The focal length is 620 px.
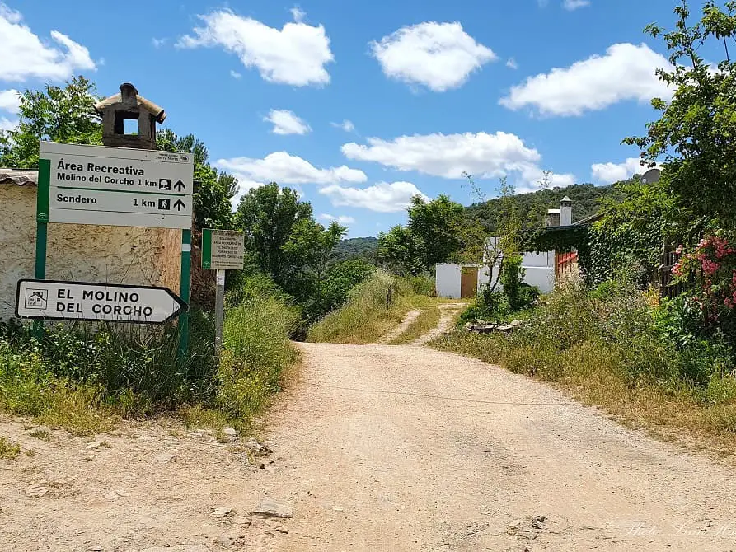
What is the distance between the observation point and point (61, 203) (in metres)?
7.10

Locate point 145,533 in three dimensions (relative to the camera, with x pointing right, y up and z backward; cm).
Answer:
(-132, -153, -370)

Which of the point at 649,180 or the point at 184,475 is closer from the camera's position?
the point at 184,475

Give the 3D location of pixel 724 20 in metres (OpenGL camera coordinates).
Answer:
(4.96, 3.56, -8.47)

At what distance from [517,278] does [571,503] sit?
1463 cm

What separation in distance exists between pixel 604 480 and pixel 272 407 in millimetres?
4067

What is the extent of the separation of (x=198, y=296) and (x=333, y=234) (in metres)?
26.0

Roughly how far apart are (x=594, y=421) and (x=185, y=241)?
5.32 meters

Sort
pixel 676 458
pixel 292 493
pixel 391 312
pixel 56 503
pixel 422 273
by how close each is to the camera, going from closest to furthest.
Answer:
pixel 56 503 < pixel 292 493 < pixel 676 458 < pixel 391 312 < pixel 422 273

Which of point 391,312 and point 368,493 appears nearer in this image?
point 368,493

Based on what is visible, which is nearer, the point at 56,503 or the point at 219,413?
the point at 56,503

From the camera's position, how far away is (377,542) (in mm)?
3890

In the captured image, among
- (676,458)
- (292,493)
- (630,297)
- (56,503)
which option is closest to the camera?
(56,503)

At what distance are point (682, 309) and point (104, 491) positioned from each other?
892cm

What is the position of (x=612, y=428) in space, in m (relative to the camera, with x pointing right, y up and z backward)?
(2.80, -1.74, -7.00)

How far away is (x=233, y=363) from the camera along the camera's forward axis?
8216mm

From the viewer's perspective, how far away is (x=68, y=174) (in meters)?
7.13

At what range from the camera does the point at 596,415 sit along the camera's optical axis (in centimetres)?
765

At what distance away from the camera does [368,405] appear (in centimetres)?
821

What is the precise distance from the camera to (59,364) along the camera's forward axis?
6.48 m

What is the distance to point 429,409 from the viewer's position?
26.5 feet

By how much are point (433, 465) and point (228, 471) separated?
1805mm

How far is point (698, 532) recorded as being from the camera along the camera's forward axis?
4016mm
